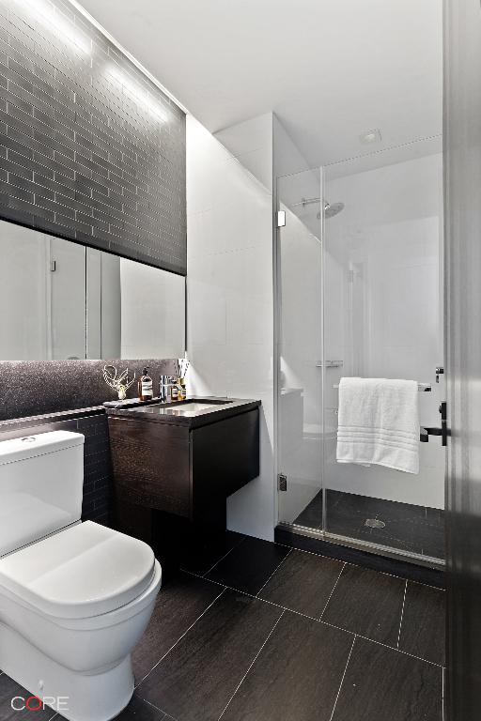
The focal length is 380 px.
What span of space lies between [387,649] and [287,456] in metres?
1.08

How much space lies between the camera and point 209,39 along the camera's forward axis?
1829 millimetres

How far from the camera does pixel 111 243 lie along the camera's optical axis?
2.17m

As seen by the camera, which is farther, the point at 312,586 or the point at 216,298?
the point at 216,298

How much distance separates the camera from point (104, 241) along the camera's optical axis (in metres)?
2.12

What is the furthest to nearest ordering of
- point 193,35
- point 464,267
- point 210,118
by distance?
point 210,118 > point 193,35 > point 464,267

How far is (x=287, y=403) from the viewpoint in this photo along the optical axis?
7.95 feet

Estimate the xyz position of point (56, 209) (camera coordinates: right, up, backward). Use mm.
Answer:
(-885, 727, -1839)

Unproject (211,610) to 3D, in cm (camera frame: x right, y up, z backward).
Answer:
(-13, -113, -172)

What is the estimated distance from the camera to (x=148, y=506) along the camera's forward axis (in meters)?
1.93

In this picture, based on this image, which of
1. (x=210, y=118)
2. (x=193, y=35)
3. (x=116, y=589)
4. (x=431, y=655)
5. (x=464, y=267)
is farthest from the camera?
(x=210, y=118)

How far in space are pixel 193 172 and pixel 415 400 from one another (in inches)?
83.1

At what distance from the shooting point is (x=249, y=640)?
60.9 inches

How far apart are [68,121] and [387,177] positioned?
168 cm

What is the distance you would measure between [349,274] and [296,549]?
64.5 inches

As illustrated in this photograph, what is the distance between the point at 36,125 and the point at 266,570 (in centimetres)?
247

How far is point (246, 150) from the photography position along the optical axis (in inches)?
94.7

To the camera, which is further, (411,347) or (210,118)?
(210,118)

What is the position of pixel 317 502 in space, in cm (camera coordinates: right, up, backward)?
(46, -86, -229)

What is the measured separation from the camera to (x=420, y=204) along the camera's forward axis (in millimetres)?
1996

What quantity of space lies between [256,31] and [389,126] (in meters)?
1.11

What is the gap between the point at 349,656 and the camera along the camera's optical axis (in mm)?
1479

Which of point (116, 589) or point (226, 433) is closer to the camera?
point (116, 589)
